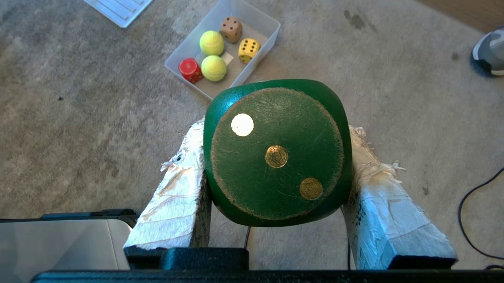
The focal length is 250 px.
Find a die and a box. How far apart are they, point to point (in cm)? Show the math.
Die: pixel (230, 30), depth ≈ 66.4 cm
Box: pixel (261, 26), depth ≈ 67.9 cm
Difference in the image plane ≈ 8.7 cm
Depth difference = 67.9 − 66.4 = 1.5 cm
Straight-line distance = √(difference in the image plane² + depth difference²) = √(8.7² + 1.5²) = 8.8 cm
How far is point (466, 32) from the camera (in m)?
0.700
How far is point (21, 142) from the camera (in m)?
0.683
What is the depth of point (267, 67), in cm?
69.6
